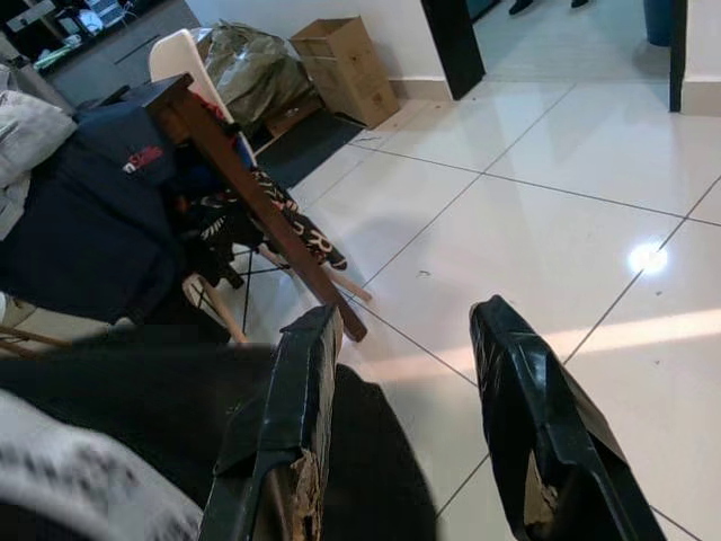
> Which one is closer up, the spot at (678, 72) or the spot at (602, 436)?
The spot at (602, 436).
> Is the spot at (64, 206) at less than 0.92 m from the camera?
Yep.
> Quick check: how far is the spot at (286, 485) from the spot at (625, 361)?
0.907 m.
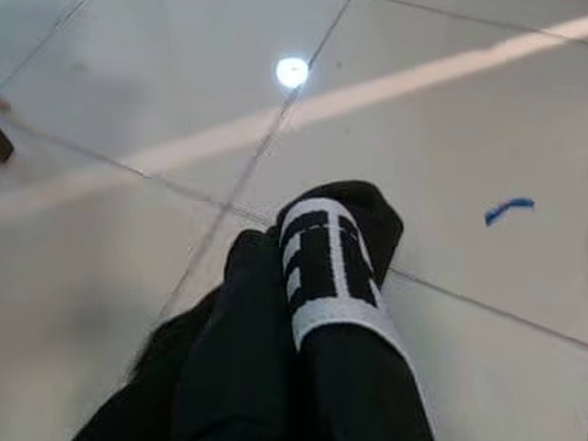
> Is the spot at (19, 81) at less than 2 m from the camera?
Yep.
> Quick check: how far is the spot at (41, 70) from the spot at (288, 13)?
0.510 m.
